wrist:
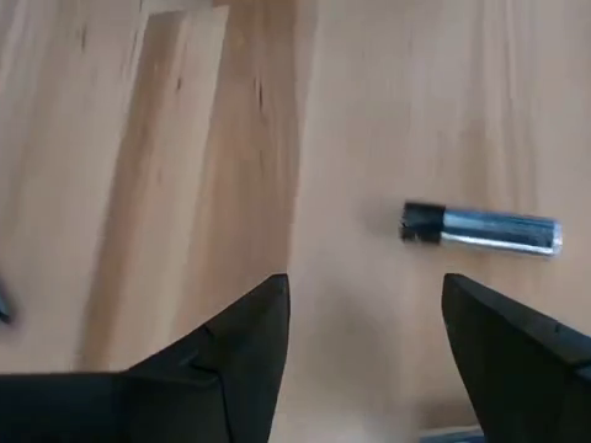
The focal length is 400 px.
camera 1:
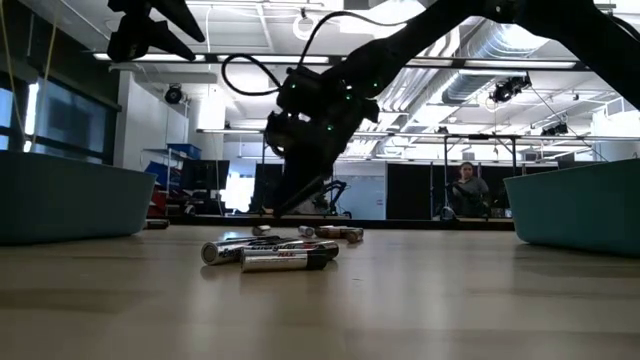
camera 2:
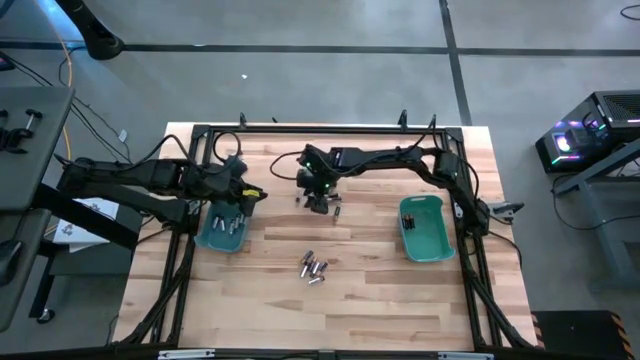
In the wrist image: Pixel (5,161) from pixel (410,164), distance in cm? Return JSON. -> {"estimate_cm": 19.5}
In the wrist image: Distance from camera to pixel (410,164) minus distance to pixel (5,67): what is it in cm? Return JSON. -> {"estimate_cm": -8.0}
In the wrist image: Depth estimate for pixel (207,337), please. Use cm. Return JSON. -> {"estimate_cm": 7.1}
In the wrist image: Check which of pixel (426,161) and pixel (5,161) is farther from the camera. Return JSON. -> {"estimate": "pixel (5,161)"}
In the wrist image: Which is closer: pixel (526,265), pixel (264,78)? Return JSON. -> {"estimate": "pixel (526,265)"}
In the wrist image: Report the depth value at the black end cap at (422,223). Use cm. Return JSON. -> {"estimate_cm": 13.0}
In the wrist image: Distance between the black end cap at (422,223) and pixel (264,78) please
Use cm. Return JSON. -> {"estimate_cm": 9.5}
